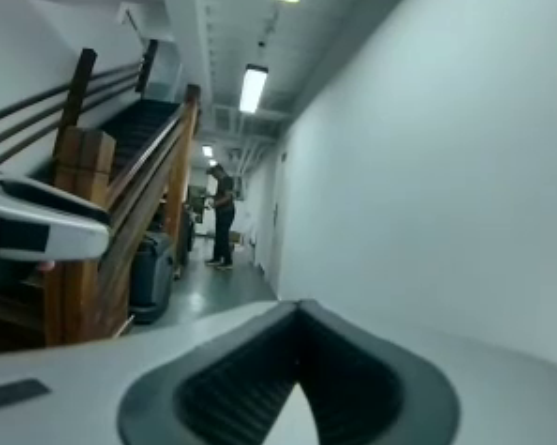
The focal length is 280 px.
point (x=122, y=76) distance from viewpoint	368.8 cm.
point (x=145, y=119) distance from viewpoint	406.3 cm.
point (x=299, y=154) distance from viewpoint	301.1 cm.
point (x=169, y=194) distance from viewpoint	300.4 cm.
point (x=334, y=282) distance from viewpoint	177.0 cm.
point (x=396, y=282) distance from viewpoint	111.7 cm.
